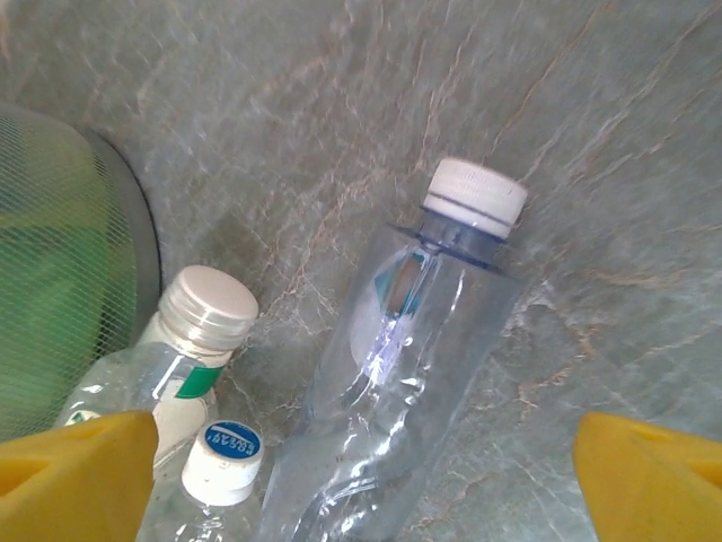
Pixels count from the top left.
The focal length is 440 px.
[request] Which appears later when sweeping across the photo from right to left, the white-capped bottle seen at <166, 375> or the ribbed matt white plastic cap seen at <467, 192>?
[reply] the white-capped bottle
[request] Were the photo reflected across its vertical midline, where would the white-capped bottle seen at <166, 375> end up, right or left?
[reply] right
